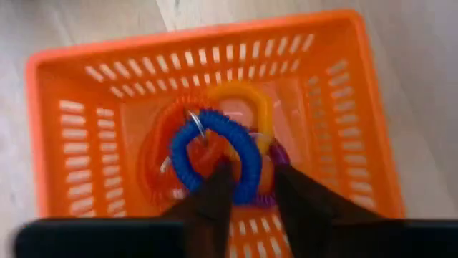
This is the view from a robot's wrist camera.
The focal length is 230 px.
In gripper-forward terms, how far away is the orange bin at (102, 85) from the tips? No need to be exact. 0.03 m along the approach axis.
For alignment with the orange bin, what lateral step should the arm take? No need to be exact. About 0.08 m to the left, I think.
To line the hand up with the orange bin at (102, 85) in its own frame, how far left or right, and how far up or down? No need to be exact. Shift 0.08 m to the left and 0.03 m up.
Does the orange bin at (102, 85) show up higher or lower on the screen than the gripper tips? The orange bin at (102, 85) is higher in the 2D image.
